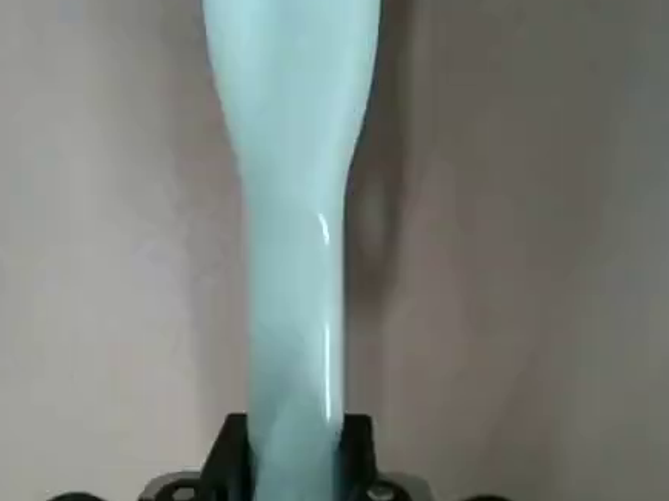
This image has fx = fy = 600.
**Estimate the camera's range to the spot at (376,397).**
25.6 centimetres from the camera.

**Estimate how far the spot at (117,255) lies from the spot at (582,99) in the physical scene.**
Roughly 17.9 centimetres in a straight line.

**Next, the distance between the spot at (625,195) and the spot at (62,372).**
23.5 centimetres

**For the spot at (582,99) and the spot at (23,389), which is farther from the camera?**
The spot at (23,389), I'd say.

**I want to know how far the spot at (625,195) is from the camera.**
22.2 centimetres, roughly.

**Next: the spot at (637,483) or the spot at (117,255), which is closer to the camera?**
The spot at (117,255) is closest.

